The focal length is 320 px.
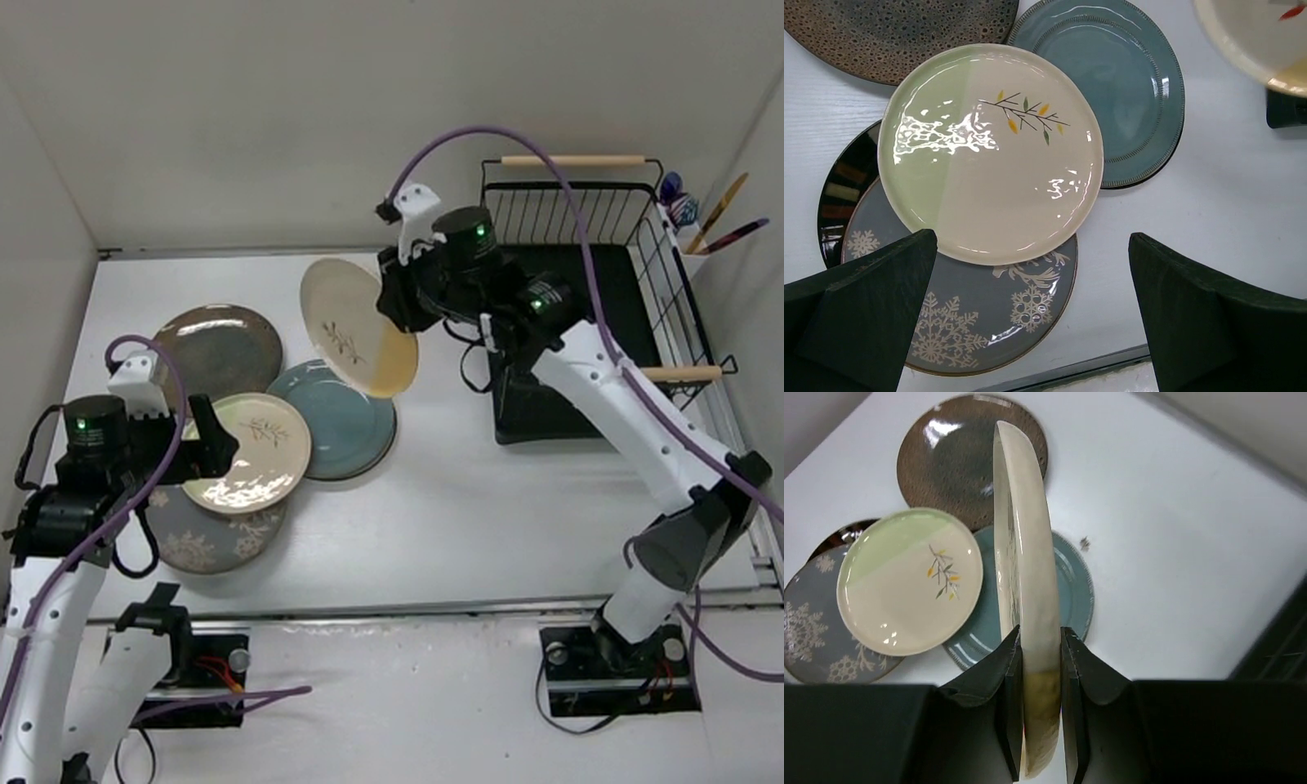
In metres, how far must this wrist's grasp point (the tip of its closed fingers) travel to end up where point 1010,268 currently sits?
0.177

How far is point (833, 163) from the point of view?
30.2 centimetres

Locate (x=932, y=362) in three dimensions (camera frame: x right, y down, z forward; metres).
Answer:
(-0.094, 0.141, 0.276)

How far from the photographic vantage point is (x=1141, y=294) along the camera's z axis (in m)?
0.130

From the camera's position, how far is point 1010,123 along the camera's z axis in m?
0.308

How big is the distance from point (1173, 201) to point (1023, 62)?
0.250 m

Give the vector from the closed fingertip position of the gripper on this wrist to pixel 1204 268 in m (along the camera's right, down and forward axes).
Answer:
(0.057, 0.004, -0.050)

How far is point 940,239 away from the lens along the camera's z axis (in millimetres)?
285

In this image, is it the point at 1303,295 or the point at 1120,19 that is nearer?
the point at 1120,19

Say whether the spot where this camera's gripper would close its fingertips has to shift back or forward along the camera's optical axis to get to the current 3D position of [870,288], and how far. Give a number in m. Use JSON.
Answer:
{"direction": "back", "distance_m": 0.055}

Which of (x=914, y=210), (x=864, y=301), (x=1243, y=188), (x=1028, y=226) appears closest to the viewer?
(x=864, y=301)

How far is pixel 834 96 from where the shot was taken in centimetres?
30.6

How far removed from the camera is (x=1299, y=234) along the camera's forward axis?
1.515 feet

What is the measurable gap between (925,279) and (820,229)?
0.200m

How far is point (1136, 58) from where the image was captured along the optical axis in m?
0.378

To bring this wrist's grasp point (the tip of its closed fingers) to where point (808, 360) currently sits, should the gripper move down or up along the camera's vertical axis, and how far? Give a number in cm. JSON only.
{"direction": "down", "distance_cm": 1.8}

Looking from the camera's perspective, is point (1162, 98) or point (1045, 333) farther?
point (1162, 98)

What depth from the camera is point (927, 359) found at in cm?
27.6

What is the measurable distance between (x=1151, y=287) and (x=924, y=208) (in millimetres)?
223

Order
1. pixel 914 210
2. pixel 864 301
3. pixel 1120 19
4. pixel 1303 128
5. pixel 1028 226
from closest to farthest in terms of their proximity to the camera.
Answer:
pixel 864 301, pixel 914 210, pixel 1028 226, pixel 1120 19, pixel 1303 128

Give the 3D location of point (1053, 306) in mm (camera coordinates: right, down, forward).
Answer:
(12, 104, 313)

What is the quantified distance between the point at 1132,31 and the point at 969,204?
279mm

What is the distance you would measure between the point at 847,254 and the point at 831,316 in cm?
22.9

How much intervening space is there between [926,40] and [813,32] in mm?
99

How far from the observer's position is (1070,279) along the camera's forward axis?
1.050 feet

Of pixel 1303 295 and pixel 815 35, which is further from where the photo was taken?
pixel 1303 295

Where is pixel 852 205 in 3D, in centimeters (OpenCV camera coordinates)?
(-17.2, 0.4, 28.7)
